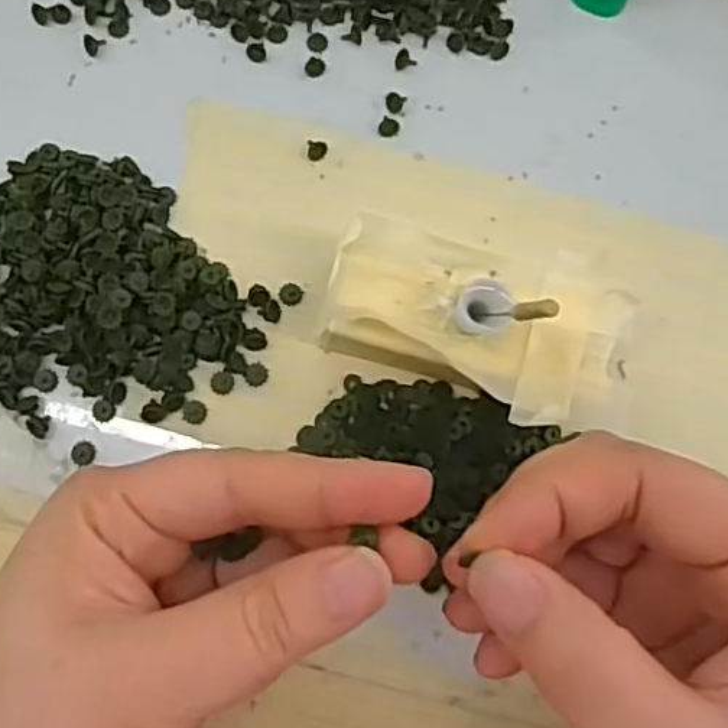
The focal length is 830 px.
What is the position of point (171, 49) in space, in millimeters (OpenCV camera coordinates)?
(-67, -109, 268)

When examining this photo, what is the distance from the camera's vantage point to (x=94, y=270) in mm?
246

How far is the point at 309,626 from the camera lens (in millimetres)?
185

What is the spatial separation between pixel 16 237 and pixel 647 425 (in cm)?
20.5

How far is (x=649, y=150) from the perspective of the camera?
0.28 metres

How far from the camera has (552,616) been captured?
0.17 m

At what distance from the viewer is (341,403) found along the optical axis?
0.26 metres

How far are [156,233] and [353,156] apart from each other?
0.228 ft

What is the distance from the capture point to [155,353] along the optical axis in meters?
0.25

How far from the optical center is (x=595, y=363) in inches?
9.32

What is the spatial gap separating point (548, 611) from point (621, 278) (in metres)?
0.13

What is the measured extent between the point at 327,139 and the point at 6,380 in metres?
0.13

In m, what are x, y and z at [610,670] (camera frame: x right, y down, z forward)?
(0.046, 0.056, 0.170)

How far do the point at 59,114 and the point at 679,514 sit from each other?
217 mm

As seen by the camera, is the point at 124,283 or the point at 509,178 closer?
the point at 124,283

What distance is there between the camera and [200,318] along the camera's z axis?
0.25 metres

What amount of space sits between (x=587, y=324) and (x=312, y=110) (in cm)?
11.3

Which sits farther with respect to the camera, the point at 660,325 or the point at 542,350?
the point at 660,325

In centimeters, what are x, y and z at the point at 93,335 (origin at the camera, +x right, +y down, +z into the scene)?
(-8.3, -1.0, 24.6)

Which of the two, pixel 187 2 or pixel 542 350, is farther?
pixel 187 2

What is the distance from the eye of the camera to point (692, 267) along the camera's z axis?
10.85 inches
